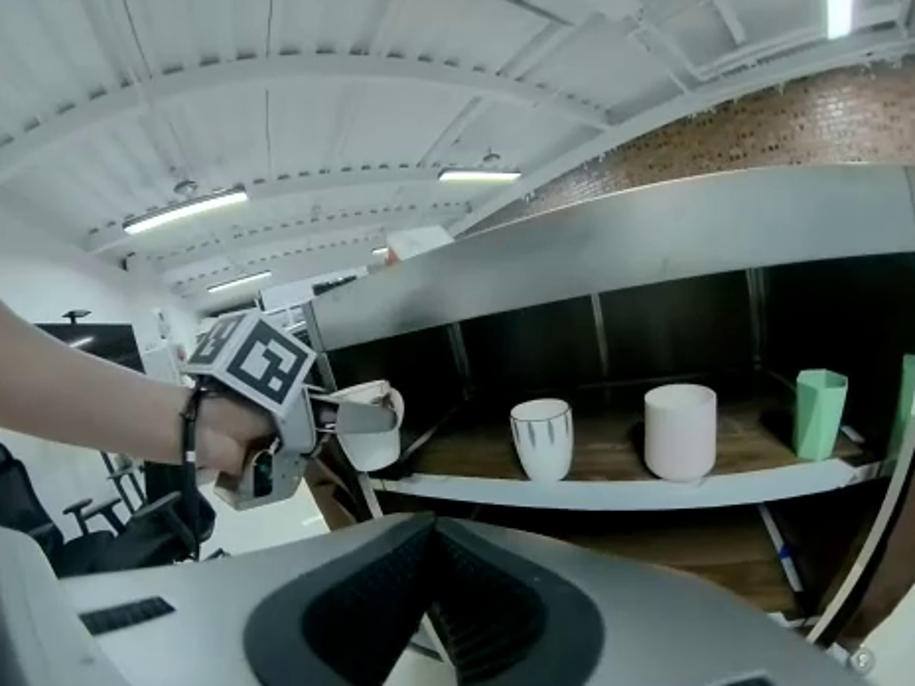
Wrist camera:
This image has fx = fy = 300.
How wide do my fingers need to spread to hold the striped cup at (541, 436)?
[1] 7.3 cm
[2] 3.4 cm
1
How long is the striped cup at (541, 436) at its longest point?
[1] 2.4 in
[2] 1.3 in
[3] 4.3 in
3
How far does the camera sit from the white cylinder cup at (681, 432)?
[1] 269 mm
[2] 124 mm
1
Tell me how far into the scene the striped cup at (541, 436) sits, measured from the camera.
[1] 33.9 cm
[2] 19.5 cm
1
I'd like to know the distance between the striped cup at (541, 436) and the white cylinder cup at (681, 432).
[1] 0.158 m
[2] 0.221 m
1
